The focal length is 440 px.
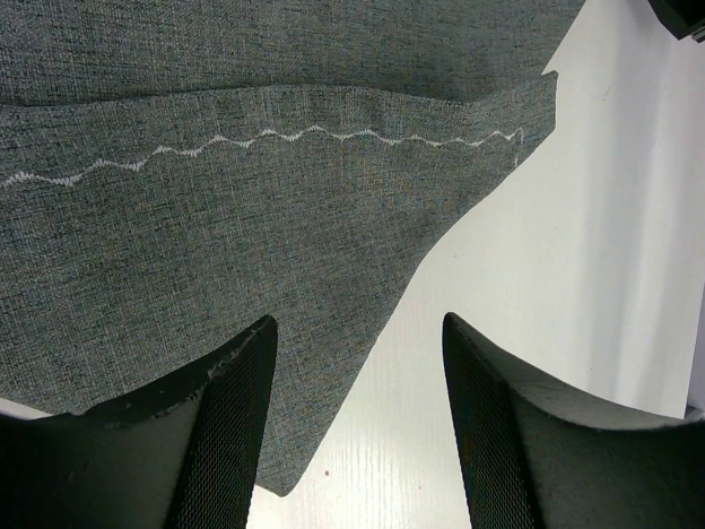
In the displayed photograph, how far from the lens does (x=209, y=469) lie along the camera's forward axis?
0.085 meters

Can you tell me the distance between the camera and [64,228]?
14.8 cm

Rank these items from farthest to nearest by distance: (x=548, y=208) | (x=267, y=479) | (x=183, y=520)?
1. (x=548, y=208)
2. (x=267, y=479)
3. (x=183, y=520)

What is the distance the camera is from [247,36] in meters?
0.176

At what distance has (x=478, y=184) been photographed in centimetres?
22.9

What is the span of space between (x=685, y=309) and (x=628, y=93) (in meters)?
0.308

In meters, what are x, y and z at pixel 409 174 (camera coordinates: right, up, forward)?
(0.029, 0.045, 0.222)

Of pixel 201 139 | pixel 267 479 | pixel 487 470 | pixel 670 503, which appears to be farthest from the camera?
pixel 267 479

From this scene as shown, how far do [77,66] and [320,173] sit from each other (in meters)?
0.098

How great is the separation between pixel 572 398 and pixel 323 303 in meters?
0.142

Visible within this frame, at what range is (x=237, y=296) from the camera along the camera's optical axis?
18.9 cm

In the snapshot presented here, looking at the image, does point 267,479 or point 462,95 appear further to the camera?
point 462,95

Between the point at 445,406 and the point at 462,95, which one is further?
the point at 445,406

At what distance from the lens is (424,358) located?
0.267 m

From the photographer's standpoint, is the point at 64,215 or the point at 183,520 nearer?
the point at 183,520

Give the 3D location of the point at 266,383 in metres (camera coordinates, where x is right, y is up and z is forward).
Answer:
(-0.026, -0.036, 0.133)

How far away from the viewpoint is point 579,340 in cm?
37.6

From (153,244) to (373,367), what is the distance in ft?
0.436

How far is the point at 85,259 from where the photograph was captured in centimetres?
15.3

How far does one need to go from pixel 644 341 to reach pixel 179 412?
522mm

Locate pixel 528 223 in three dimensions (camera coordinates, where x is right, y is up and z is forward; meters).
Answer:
(0.122, 0.029, 0.305)

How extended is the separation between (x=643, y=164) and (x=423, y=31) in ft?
0.931

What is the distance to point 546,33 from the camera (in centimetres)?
27.0
